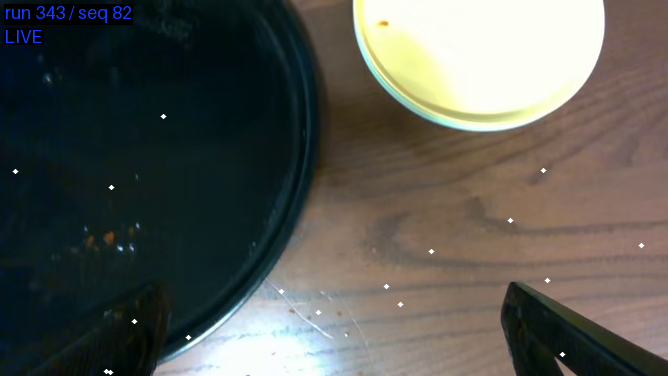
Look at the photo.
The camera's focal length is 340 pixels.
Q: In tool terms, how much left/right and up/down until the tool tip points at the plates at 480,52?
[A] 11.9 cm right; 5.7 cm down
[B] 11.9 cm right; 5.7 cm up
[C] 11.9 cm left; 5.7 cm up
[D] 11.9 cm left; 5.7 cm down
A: [B]
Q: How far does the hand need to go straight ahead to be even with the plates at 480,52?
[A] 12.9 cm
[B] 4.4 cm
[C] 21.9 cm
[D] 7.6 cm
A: [C]
